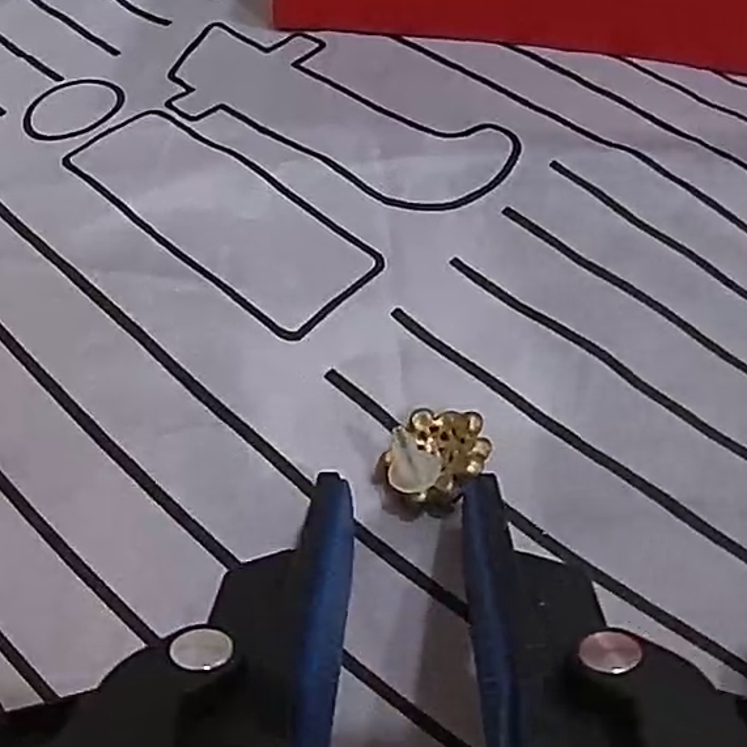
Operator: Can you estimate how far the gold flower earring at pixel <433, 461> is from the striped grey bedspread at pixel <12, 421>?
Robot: 0.076 metres
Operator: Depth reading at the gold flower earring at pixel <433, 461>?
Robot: 0.130 metres
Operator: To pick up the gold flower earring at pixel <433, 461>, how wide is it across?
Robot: 0.017 metres
